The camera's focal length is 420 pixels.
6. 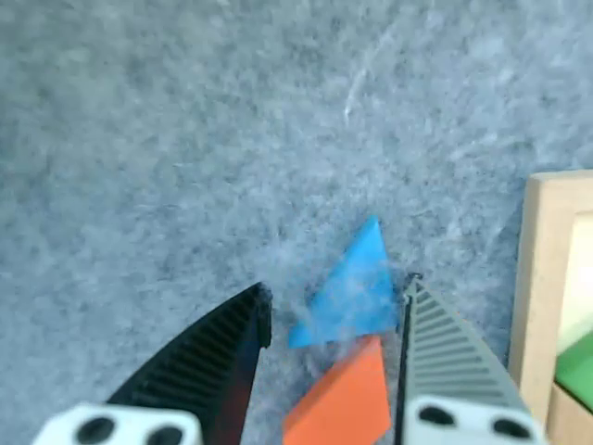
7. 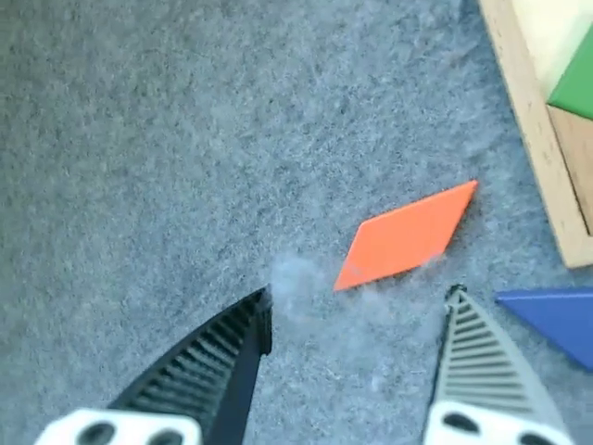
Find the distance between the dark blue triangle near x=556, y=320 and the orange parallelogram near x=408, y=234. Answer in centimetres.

6.0

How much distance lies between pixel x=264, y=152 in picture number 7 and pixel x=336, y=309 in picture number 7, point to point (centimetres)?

8.2

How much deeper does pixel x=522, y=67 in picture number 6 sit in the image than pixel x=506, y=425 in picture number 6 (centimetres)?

3.2

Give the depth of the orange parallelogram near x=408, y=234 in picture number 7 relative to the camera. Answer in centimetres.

17.0

